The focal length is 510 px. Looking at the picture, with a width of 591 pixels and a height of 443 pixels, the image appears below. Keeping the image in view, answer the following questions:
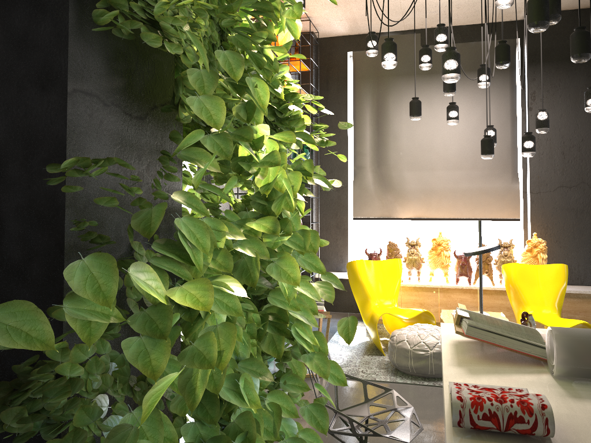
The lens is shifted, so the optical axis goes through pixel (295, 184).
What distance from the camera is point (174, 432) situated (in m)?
0.78

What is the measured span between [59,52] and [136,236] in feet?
1.50

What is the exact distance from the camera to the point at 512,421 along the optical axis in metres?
1.47

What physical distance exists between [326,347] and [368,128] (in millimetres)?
6110

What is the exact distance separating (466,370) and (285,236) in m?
1.40

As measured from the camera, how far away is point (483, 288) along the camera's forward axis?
6086 mm

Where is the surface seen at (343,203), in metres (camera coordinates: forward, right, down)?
(7.23, 0.67, 0.27)

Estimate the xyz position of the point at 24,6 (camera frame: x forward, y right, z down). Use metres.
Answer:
(1.05, -0.56, -0.37)

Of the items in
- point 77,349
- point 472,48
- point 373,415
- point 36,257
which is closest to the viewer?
point 77,349

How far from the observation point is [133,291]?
1183 millimetres

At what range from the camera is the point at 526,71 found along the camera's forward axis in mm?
6558

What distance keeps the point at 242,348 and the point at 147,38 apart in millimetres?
644

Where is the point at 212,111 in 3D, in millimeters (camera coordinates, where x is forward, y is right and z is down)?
(835, -135, -119)

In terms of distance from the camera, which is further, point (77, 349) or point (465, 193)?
point (465, 193)

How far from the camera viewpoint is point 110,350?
41.4 inches

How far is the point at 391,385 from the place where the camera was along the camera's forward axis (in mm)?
4269

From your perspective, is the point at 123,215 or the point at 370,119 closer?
the point at 123,215

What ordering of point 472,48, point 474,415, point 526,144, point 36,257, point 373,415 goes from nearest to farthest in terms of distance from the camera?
1. point 36,257
2. point 474,415
3. point 373,415
4. point 526,144
5. point 472,48

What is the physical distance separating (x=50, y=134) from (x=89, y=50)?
201 millimetres

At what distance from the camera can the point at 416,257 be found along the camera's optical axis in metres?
6.30

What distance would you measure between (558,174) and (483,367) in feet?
16.1

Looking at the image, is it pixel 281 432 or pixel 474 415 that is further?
pixel 474 415

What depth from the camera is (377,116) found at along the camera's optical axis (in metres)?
7.15
